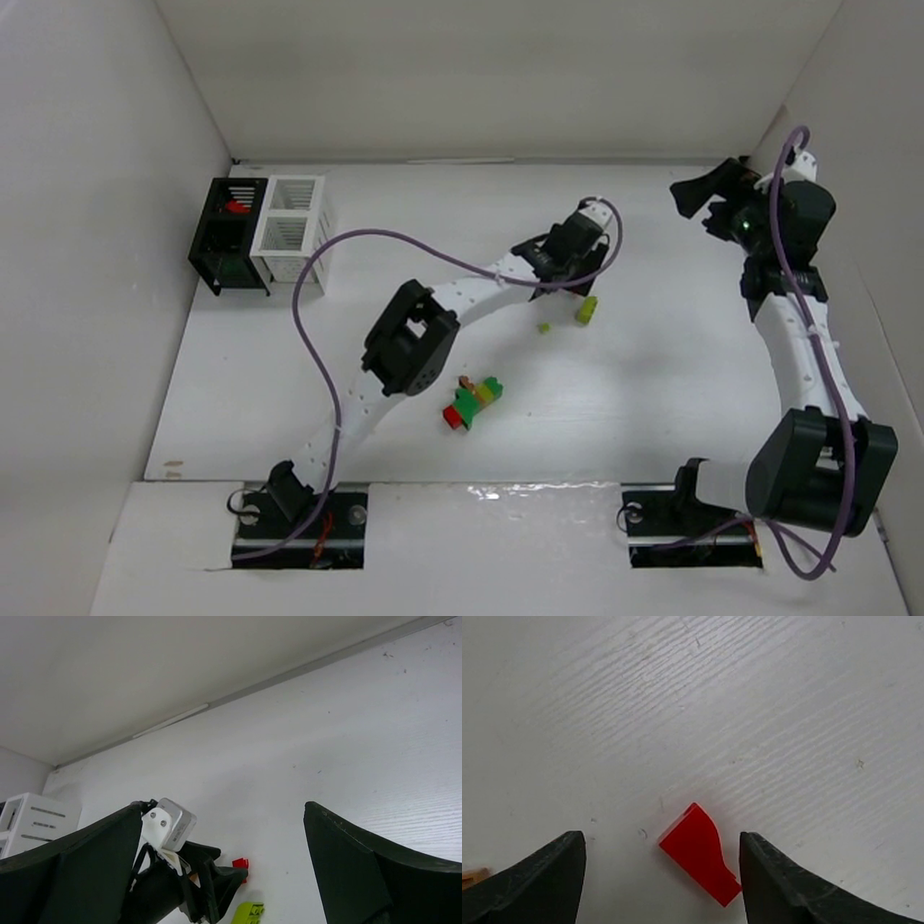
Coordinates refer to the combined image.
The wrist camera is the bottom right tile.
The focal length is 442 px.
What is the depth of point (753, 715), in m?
0.161
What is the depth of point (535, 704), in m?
0.159
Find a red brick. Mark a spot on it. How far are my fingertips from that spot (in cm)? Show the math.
Where the fingertips would meet: at (659, 839), depth ≈ 14.9 cm
Red brick: at (701, 855), depth ≈ 15.2 cm
Ahead = object depth - fingertip depth = 15.2 - 14.9 = 0.3 cm
Right of the fingertips ≈ 1.5 cm
Down from the fingertips ≈ 0.5 cm
Straight-line distance = √(ahead² + right² + down²) = √(0.3² + 1.5² + 0.5²) = 1.6 cm
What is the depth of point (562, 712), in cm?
15.9
